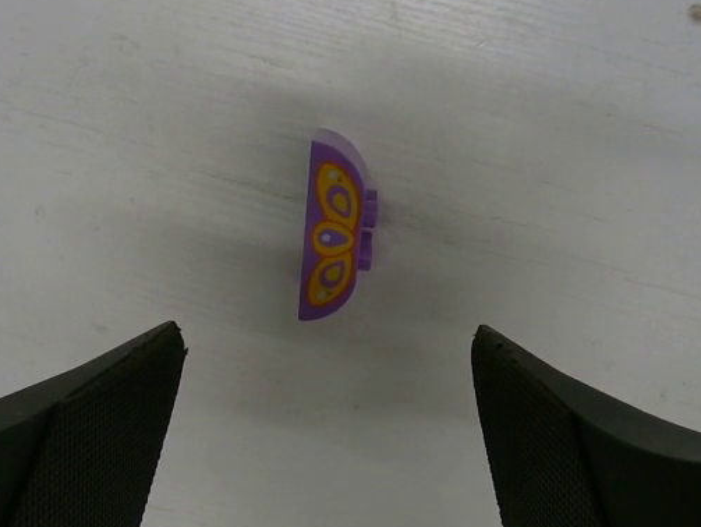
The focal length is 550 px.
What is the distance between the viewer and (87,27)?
19.2cm

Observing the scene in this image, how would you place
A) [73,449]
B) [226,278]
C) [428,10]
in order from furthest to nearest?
[226,278] > [428,10] > [73,449]

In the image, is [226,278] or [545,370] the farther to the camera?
[226,278]

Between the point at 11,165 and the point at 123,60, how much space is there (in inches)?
2.46

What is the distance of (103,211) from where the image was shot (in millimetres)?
216

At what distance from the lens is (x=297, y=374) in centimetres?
23.9

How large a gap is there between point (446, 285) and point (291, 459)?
4.42 inches

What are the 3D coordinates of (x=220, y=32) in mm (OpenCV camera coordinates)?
(-45, -80, 191)

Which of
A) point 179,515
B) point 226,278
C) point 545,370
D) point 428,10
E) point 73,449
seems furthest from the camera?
point 179,515

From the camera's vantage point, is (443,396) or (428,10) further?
(443,396)

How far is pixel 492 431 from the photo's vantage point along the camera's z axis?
13.0cm

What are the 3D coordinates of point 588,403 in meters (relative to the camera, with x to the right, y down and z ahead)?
(0.041, 0.024, 0.093)

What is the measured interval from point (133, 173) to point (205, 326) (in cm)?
6.9

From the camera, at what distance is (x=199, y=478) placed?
0.858 feet

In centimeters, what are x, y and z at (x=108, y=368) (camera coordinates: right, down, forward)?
(-4.8, 2.1, 10.7)

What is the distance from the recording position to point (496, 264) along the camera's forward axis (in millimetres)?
218

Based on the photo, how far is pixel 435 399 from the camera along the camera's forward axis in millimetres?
241

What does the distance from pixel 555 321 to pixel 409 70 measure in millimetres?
117

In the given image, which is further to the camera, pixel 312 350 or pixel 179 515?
pixel 179 515

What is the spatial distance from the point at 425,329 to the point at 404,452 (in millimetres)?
64

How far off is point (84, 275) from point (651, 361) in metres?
0.24

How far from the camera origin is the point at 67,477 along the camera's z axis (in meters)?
0.09

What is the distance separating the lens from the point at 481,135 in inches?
7.90
